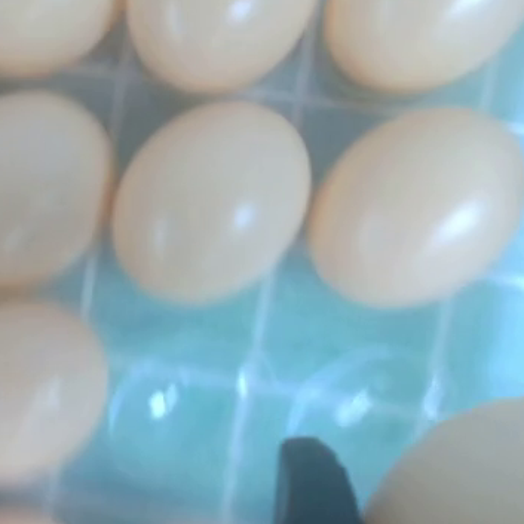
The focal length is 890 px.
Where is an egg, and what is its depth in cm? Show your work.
Location: (419, 210)
Edges: (345, 295), (493, 121)
Size in the image = √((493 - 345)² + (295 - 121)²) = 228 px
Physical size ≈ 5.2 cm
Depth = focal length × physical size / size in the image = 890 × 5.2 / 228 = 20.3 cm
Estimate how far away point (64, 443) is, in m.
0.218
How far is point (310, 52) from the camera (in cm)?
23.6
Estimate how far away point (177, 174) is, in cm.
20.4
